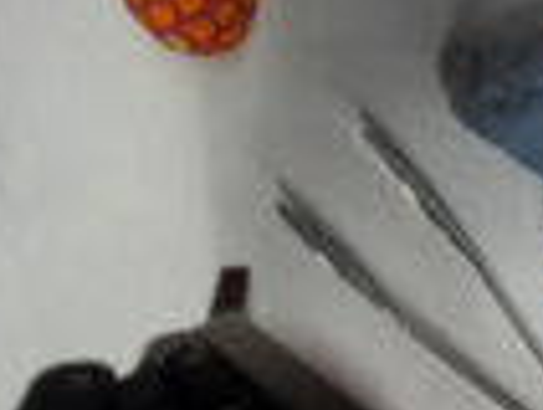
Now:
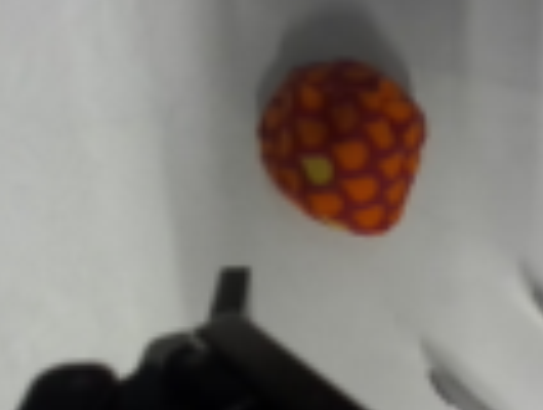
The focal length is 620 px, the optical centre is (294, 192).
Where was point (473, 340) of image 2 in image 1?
[321, 178]
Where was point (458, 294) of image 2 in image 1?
[306, 134]
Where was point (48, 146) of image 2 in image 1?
out of view
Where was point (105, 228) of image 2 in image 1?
out of view
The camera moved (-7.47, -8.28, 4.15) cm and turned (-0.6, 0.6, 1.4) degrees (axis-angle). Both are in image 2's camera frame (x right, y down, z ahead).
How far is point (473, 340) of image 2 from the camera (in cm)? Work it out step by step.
Same point in image 1: (321, 178)
Lens distortion: small
With the camera's turn undone = (321, 178) rotated by (0.6, -0.6, -1.4) degrees = (314, 171)
Shift in y = 171 - 340 = -169 px
Pixels from centre = 171 - 192 = -21 px
Depth = (focal length × move down - pixels from centre × move ahead) / shift = (620 × (-8.28) - (-21) × 4.15) / (-169) = (-5133.6 - (-87.15)) / (-169) = -5046.45 / (-169) = 29.9 cm
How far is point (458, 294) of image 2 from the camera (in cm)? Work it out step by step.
Same point in image 1: (306, 134)
Lens distortion: small
With the camera's turn undone = (306, 134) rotated by (0.6, -0.6, -1.4) degrees = (298, 127)
Shift in y = 127 - 294 = -167 px
Pixels from centre = 127 - 192 = -65 px
Depth = (focal length × move down - pixels from centre × move ahead) / shift = (620 × (-8.28) - (-65) × 4.15) / (-167) = (-5133.6 - (-269.75)) / (-167) = -4863.85 / (-167) = 29.1 cm
